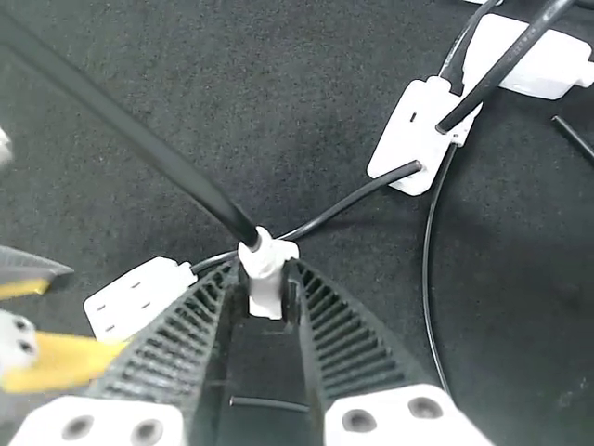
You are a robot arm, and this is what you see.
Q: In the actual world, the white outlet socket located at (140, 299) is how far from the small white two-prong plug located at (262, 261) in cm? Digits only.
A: 11.0
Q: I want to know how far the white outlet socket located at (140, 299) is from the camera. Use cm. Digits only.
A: 20.7
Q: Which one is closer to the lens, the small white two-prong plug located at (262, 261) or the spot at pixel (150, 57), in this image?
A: small white two-prong plug located at (262, 261)
